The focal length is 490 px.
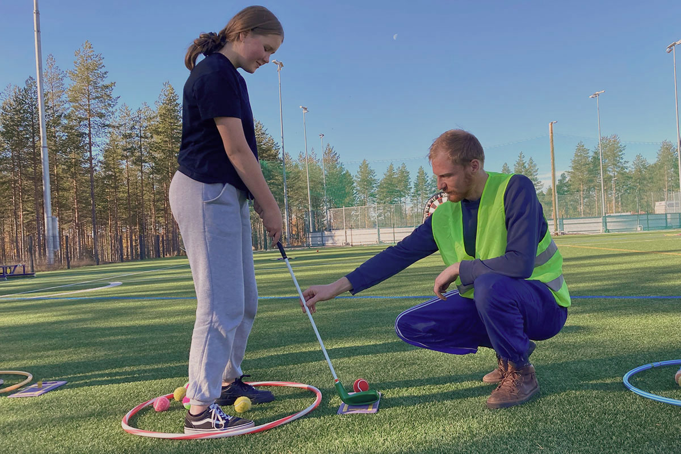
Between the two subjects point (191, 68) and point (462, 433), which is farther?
point (191, 68)

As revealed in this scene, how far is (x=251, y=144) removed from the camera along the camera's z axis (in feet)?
8.38

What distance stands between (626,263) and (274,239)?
30.7 feet

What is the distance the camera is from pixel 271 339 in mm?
4227

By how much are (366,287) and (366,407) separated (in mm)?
664

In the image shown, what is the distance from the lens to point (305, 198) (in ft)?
196

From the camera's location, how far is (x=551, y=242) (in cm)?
258

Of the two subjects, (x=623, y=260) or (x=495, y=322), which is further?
(x=623, y=260)

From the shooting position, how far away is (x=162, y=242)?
132ft

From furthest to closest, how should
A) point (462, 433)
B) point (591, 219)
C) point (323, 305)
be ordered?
point (591, 219), point (323, 305), point (462, 433)

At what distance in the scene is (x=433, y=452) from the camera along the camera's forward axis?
1.83m

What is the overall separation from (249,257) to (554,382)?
69.7 inches

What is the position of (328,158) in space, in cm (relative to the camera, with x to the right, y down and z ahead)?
(-199, -1113, 7925)

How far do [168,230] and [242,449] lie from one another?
44218 millimetres

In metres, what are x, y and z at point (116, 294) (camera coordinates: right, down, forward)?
(-4.22, 1.26, 9.16)

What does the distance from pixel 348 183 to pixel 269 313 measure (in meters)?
64.4

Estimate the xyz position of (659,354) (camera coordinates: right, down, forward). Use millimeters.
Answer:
(1969, 789, 3002)

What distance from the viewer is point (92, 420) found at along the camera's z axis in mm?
2436

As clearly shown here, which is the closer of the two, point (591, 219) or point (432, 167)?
point (432, 167)

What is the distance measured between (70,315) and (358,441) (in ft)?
19.1

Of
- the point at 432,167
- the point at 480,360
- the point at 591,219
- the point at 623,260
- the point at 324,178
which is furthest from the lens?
the point at 324,178

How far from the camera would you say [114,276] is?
52.1 feet

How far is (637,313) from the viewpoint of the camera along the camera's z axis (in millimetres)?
4414
